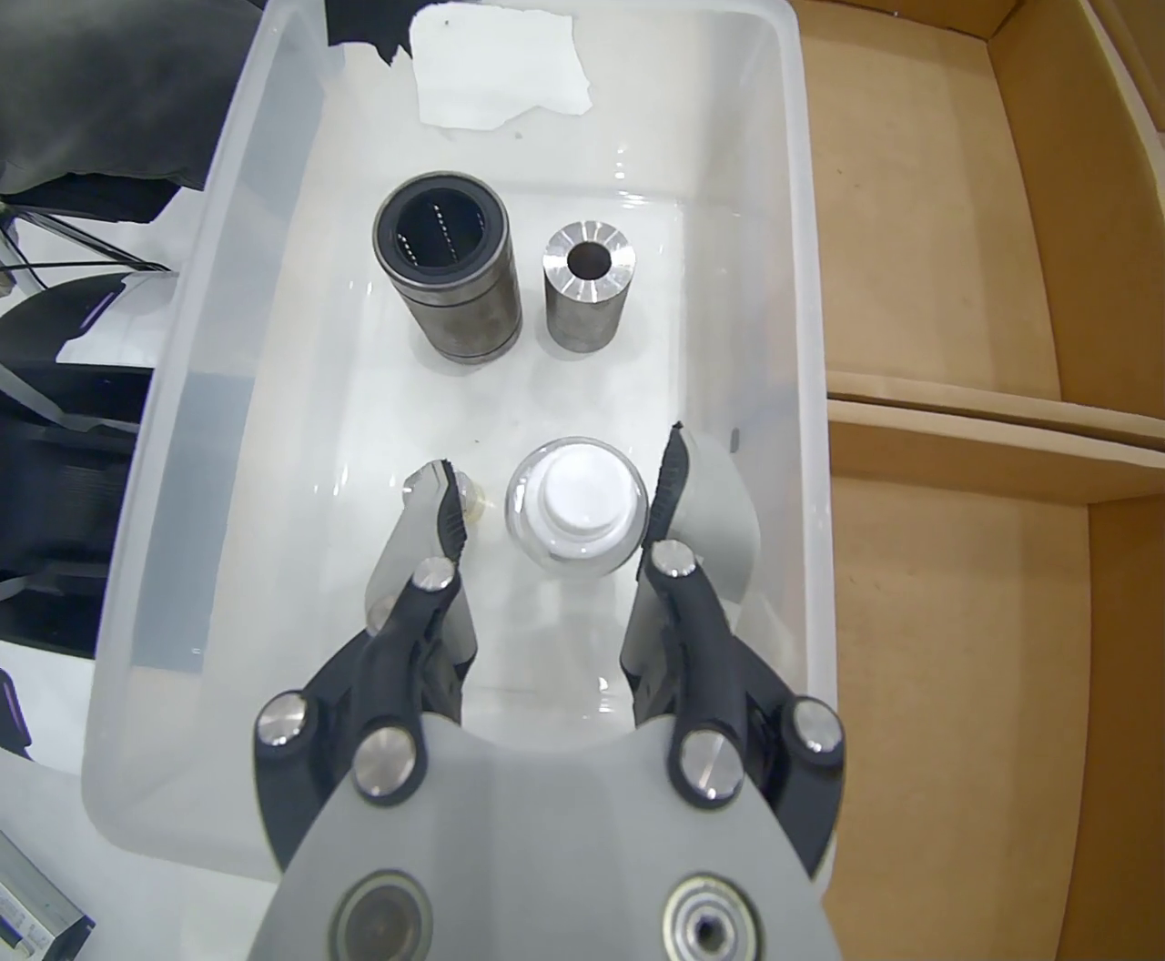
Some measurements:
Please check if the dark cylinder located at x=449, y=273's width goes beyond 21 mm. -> Yep.
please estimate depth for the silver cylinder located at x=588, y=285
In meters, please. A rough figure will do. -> 0.18 m, roughly.
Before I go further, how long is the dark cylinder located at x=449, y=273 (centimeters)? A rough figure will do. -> Somewhere around 8 cm.
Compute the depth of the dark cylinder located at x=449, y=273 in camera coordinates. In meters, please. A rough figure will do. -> 0.16 m, roughly.
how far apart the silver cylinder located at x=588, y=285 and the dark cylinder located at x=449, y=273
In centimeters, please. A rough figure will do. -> Estimated: 6 cm.
